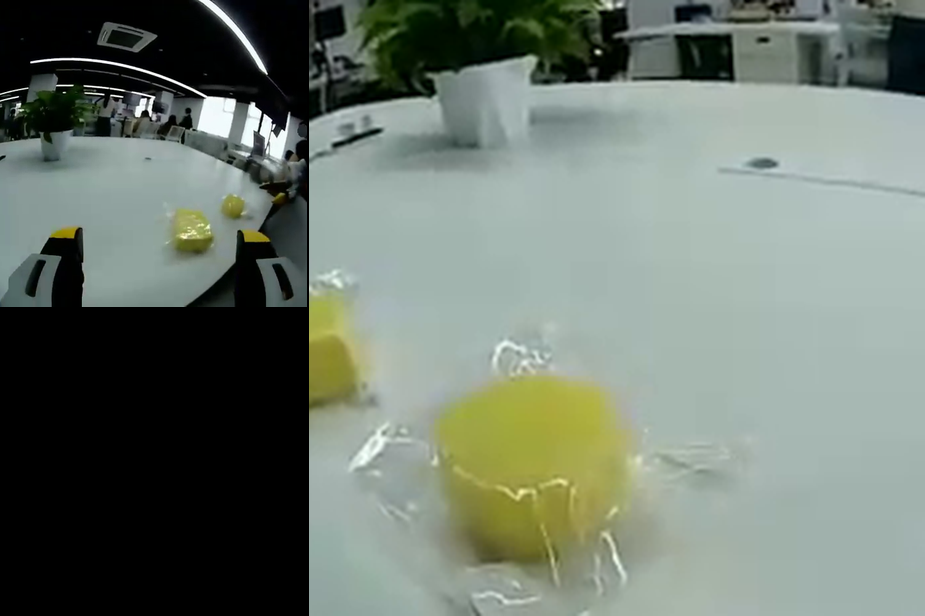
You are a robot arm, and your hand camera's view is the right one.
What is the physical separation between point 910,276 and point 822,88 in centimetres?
85.2

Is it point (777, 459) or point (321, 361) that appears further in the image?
point (321, 361)

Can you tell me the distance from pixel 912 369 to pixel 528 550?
22.6cm

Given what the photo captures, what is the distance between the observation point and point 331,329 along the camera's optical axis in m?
0.314

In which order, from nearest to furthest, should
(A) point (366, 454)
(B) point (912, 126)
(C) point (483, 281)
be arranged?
(A) point (366, 454) < (C) point (483, 281) < (B) point (912, 126)

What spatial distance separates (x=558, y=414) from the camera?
23.2 cm

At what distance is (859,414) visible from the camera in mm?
263

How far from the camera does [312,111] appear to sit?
190.18 inches

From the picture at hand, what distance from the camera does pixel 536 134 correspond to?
2.907 ft

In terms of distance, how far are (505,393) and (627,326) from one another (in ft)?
0.412

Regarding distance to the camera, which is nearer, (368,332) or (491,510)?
(491,510)

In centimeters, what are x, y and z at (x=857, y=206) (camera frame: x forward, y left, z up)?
(49.5, -22.9, 9.6)

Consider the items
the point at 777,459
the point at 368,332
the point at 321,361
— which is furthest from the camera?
the point at 368,332

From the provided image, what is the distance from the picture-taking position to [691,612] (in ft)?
0.601

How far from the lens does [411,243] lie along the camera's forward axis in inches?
20.65

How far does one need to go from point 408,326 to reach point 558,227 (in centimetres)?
18.2

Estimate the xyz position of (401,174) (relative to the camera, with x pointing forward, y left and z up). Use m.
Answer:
(0.772, 0.319, 0.197)

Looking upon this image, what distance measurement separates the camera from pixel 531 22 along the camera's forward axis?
0.738m

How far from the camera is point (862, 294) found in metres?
0.360

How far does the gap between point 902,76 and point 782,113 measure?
6.867 ft

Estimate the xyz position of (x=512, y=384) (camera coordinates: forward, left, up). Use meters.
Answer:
(0.253, 0.047, -0.035)

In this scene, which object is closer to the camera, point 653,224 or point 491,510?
point 491,510

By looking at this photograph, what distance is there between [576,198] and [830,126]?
450mm
